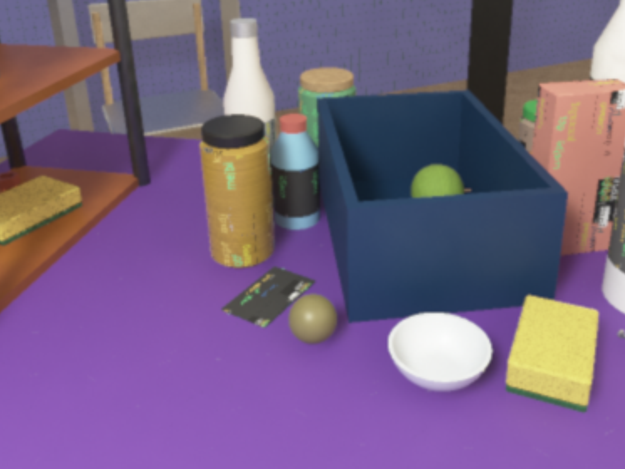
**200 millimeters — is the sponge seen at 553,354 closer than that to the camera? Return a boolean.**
false

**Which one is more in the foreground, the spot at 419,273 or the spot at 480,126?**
the spot at 419,273

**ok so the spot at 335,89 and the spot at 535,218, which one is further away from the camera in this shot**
the spot at 335,89

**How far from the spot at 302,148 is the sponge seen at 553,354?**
346 millimeters

